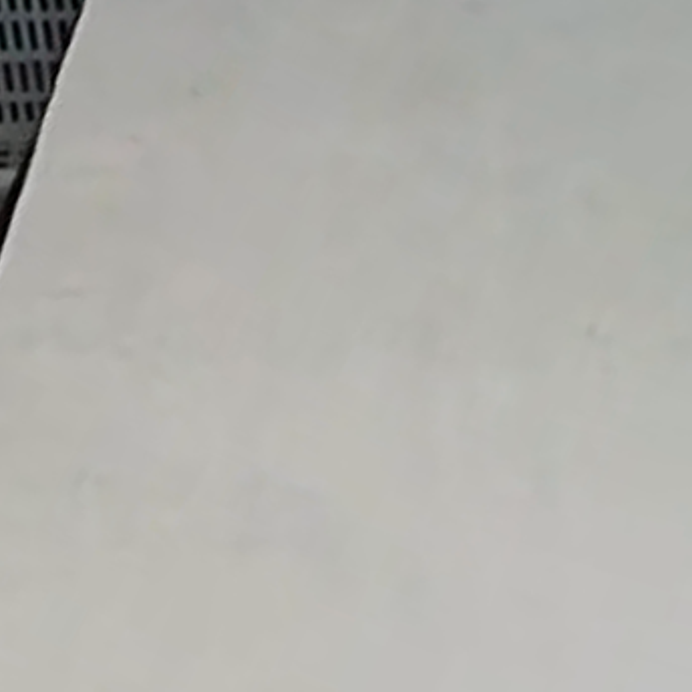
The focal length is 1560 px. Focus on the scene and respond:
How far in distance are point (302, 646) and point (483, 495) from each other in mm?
46

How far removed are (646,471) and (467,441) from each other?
1.41 inches

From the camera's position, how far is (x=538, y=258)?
34.4cm

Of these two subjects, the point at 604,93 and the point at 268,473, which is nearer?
the point at 268,473

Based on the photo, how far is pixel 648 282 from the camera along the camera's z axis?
33.4 cm

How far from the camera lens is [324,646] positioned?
0.927 feet

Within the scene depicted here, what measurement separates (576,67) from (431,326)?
97 mm

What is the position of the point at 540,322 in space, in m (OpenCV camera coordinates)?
(0.041, -0.005, 0.329)

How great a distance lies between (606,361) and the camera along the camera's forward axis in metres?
0.320

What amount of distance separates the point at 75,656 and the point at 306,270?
0.336 feet

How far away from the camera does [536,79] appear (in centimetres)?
38.8

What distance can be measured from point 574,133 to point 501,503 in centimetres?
11.3

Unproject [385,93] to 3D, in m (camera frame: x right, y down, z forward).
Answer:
(0.010, -0.063, 0.389)

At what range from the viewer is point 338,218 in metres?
0.356

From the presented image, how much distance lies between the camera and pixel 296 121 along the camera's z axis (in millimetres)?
377

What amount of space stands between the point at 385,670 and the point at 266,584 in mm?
28

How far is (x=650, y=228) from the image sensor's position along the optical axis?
0.346 meters

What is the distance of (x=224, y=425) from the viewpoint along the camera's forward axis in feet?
1.044

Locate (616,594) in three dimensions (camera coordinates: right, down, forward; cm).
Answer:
(4.9, 4.5, 28.7)

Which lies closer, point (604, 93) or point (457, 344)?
point (457, 344)
